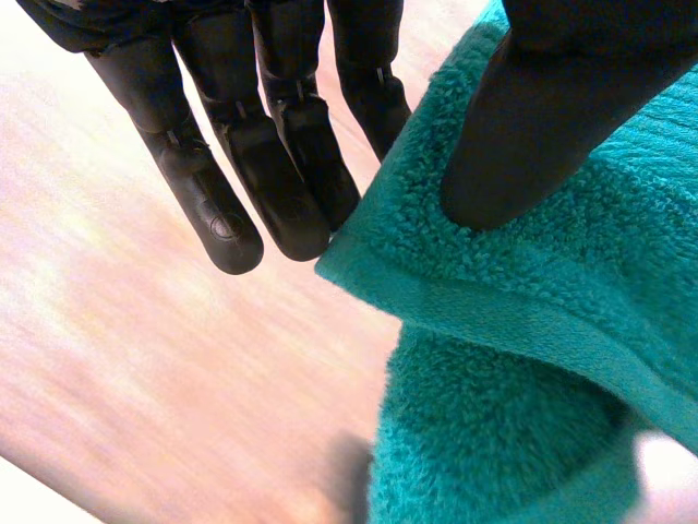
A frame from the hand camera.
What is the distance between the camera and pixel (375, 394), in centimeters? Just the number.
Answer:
55.8
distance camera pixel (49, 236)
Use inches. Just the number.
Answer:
19.5
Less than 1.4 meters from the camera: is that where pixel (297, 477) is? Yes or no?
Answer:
Yes
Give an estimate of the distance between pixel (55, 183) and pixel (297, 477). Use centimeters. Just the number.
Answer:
46.2
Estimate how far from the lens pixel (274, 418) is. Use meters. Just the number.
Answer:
0.540
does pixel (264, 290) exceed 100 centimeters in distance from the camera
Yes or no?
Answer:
No
